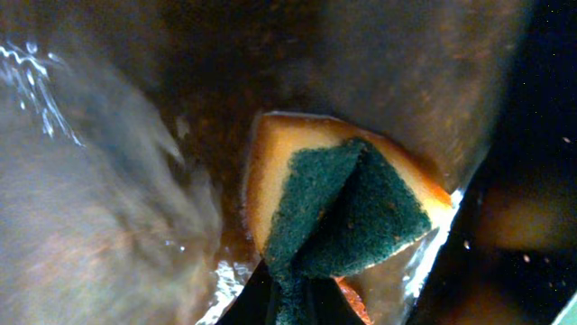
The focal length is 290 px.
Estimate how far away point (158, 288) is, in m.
0.09
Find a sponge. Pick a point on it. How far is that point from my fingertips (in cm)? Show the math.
Where the fingertips would meet: pixel (288, 266), depth ≈ 9.5 cm
Sponge: pixel (345, 202), depth ≈ 7.4 cm
Ahead = object depth - fingertip depth = 7.4 - 9.5 = -2.1 cm
Right of the fingertips ≈ 1.5 cm
Down from the fingertips ≈ -2.4 cm
Distance = sqrt(ahead^2 + right^2 + down^2) = sqrt((-2.1)^2 + 1.5^2 + (-2.4)^2) = 3.5 cm
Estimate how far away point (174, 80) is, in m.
0.07
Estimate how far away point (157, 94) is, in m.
0.07
